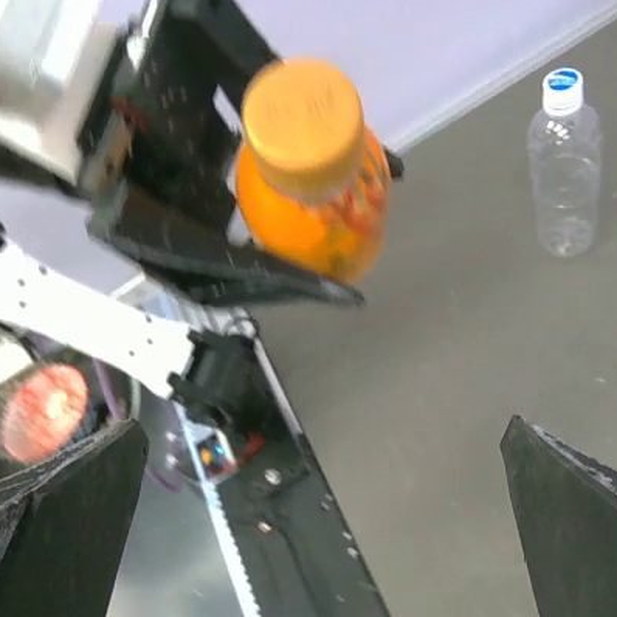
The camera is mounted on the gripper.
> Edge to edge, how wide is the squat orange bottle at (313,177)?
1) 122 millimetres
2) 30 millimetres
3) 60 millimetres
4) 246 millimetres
3) 60 millimetres
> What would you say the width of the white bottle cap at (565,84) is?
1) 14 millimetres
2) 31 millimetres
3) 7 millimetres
2) 31 millimetres
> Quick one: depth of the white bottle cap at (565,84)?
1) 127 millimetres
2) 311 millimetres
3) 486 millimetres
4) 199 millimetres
3) 486 millimetres
